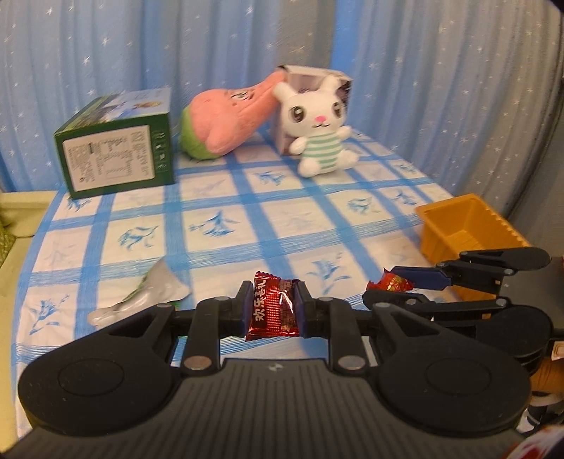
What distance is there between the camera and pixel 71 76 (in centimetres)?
52.5

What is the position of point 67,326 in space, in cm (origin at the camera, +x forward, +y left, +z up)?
(20.2, 22.5, -11.1)

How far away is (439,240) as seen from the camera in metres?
0.307

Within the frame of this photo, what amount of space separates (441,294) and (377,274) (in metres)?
0.100

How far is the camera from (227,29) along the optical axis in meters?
0.568

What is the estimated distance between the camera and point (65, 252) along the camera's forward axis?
0.900 feet

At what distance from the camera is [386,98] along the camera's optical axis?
700mm

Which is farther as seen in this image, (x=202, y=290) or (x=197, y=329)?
(x=202, y=290)

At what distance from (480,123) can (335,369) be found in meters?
1.160

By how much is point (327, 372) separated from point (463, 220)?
488 mm

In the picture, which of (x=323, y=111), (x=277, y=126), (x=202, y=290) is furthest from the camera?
(x=277, y=126)

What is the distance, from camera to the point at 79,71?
519mm

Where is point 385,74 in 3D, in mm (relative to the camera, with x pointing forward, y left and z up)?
(654, -331, 446)

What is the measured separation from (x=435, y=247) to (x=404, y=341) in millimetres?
316

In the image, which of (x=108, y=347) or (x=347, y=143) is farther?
(x=347, y=143)

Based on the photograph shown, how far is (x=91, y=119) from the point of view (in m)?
0.328

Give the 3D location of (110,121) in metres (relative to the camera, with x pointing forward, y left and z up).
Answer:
(0.320, 0.249, 0.153)

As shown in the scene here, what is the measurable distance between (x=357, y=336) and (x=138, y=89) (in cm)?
78.8

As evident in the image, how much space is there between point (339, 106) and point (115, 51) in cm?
60.9

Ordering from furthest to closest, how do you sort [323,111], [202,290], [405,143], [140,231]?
1. [405,143]
2. [323,111]
3. [140,231]
4. [202,290]

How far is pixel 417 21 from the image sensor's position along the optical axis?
52.8 cm

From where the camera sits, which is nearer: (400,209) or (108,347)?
(108,347)

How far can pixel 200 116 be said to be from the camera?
446mm
